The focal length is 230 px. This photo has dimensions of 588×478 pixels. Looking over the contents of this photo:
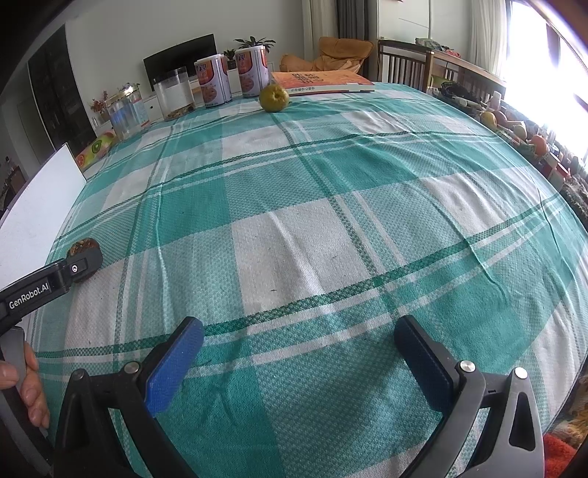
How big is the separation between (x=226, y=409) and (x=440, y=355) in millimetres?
98

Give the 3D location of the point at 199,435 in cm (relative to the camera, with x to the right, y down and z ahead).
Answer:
(-4.9, 9.1, 7.7)

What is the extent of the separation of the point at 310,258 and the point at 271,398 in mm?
83

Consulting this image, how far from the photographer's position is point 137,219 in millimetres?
177

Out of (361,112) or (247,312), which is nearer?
(247,312)

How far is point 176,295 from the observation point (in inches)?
4.99

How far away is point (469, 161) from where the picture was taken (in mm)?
205

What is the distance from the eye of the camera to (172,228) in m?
0.17

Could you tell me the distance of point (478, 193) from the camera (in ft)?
0.55

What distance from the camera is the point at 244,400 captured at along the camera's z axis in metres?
0.09

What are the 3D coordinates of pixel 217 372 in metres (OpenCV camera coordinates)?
(-0.041, 0.061, 0.098)

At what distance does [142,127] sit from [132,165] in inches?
7.91

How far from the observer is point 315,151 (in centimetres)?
21.8

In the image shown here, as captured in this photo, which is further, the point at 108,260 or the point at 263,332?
the point at 108,260

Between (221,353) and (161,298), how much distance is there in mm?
58

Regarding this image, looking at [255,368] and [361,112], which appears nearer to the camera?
[255,368]

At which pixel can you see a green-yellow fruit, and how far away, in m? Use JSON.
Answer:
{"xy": [274, 96], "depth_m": 0.286}

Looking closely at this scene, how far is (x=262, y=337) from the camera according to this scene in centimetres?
10.9
